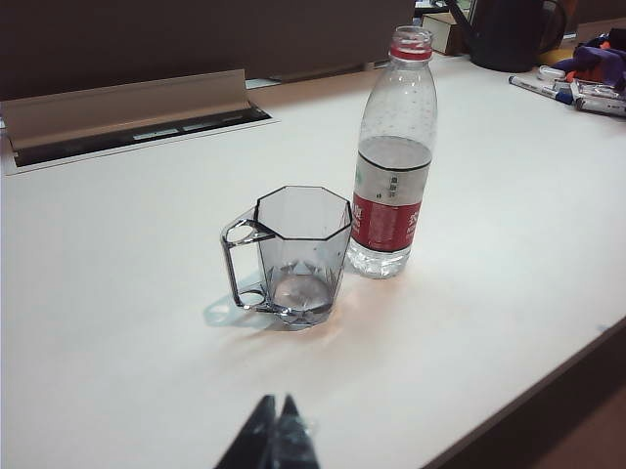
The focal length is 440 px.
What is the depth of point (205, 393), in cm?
33.6
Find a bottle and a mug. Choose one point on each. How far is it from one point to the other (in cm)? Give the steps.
Bottle: pixel (398, 126), depth ≈ 35.4 cm
Mug: pixel (298, 224), depth ≈ 38.4 cm
Offset in the image plane ≈ 11.2 cm
Depth offset = 38.4 - 35.4 = 3.0 cm
Total distance = sqrt(offset in the image plane^2 + depth offset^2) = sqrt(11.2^2 + 3.0^2) = 11.6 cm
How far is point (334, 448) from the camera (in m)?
0.31
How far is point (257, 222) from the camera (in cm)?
34.1
